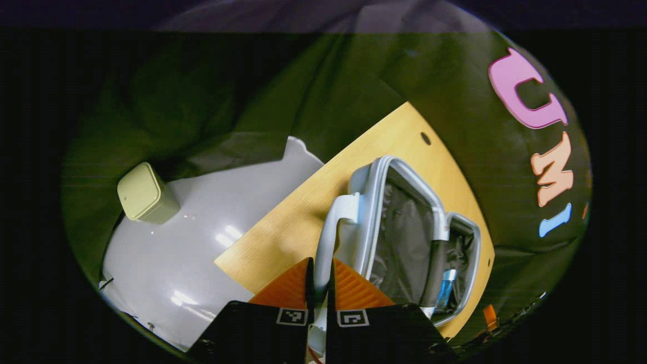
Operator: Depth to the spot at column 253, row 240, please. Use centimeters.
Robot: 18.3 centimeters
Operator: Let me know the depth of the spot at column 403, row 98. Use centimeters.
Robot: 56.6 centimeters
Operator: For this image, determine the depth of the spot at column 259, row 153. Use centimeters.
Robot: 90.8 centimeters
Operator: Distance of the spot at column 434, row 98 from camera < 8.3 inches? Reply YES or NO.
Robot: NO
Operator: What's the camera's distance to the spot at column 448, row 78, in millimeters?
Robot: 378 millimeters
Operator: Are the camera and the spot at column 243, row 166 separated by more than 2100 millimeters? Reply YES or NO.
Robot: NO
